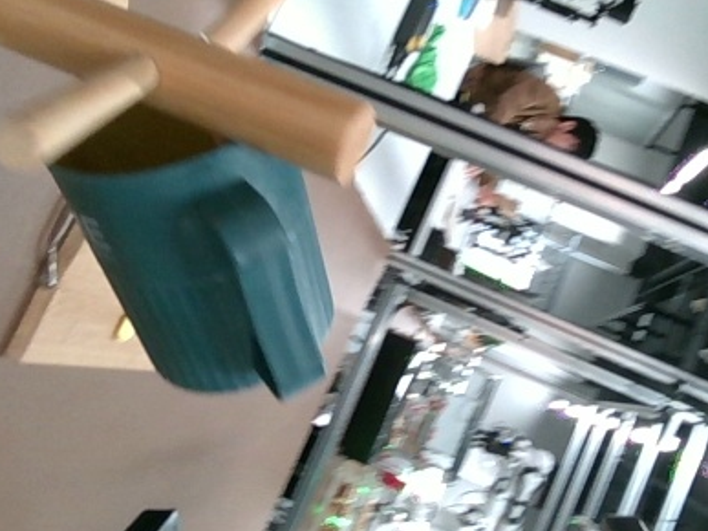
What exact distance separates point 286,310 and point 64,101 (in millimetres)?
89

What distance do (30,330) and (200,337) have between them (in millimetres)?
402

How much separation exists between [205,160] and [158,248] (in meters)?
0.03

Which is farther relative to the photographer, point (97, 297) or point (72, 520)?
point (72, 520)

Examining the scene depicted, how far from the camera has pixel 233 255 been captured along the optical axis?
0.21m

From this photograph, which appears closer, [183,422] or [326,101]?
[326,101]

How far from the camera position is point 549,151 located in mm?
711

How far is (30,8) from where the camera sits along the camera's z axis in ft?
0.69

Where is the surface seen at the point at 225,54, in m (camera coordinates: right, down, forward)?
(-0.035, -0.059, 0.204)

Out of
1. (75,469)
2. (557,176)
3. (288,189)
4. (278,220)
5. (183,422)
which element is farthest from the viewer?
(183,422)

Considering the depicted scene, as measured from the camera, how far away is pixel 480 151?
0.72 meters

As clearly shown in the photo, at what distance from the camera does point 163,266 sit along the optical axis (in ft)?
0.75

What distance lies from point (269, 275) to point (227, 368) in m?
0.05

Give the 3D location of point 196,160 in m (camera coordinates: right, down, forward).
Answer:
(-0.045, -0.031, 0.215)

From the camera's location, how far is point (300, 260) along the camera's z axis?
24.3 cm

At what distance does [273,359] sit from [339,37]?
86.4 cm

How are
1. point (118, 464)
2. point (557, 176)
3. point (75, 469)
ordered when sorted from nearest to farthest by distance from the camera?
point (557, 176)
point (75, 469)
point (118, 464)

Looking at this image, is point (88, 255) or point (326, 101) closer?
point (326, 101)

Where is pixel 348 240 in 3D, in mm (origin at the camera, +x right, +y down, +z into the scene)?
(-9, -51, 1499)

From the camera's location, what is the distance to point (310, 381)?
0.24 meters

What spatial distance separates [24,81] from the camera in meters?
0.50

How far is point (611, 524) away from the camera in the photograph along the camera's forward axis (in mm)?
136
